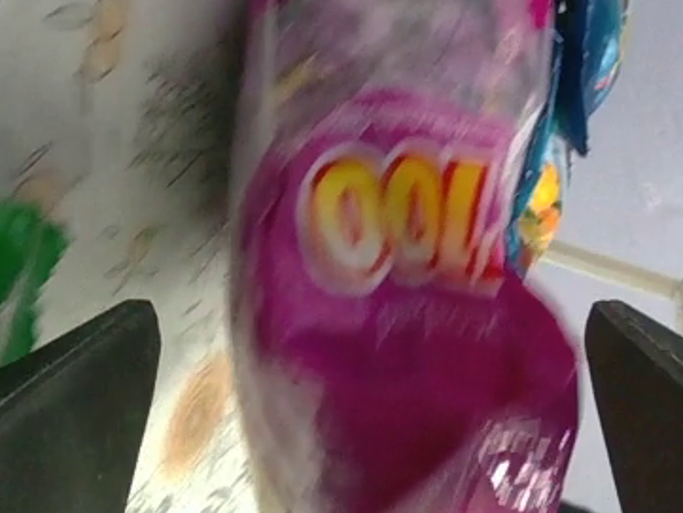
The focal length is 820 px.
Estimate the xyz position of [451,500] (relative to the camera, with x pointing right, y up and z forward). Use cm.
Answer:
(1.7, -3.7, 12.6)

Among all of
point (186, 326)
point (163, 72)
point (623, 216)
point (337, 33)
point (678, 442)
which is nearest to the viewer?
point (678, 442)

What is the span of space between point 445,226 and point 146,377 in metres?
0.06

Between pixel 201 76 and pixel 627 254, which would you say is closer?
pixel 201 76

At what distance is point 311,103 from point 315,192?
0.74 inches

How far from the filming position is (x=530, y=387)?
120 millimetres

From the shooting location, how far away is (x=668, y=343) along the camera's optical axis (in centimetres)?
11.4

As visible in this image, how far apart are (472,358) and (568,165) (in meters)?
0.49

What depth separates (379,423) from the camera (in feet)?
0.40

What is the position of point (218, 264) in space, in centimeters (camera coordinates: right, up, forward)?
(-3.5, -0.2, 23.6)

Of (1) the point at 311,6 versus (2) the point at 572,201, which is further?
(2) the point at 572,201

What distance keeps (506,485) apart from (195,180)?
113 mm

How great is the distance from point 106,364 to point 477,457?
56 millimetres

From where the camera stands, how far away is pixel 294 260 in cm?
12.6

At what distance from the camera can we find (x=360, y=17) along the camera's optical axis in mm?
147

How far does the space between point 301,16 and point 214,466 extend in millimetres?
187

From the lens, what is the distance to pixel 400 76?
0.14 m

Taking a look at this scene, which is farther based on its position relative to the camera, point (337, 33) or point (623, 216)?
point (623, 216)

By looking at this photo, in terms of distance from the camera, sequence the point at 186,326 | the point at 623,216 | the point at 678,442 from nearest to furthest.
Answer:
the point at 678,442, the point at 186,326, the point at 623,216

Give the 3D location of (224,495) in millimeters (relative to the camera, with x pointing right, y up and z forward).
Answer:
(-43, -89, 314)

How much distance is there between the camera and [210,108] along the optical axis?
0.653 ft

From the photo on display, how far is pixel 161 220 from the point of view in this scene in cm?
19.5

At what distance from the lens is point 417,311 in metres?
0.12
